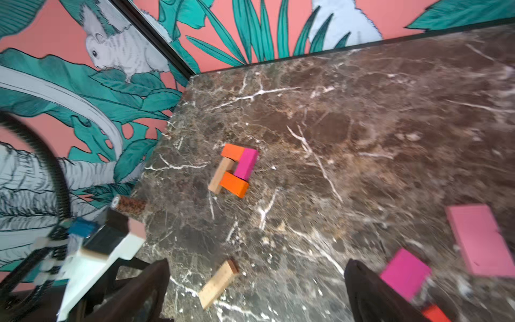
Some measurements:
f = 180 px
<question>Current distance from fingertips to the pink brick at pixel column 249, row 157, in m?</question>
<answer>0.276m.</answer>
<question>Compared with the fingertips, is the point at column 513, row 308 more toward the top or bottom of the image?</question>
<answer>Bottom.</answer>
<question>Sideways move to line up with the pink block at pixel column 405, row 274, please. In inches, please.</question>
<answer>Right 6.3in.</answer>
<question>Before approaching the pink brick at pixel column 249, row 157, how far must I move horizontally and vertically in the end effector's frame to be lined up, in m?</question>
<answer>Left 0.014m, down 0.060m.</answer>
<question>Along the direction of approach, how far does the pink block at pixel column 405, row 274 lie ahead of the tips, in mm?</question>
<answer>63mm.</answer>
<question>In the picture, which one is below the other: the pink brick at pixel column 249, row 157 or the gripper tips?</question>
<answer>The gripper tips.</answer>
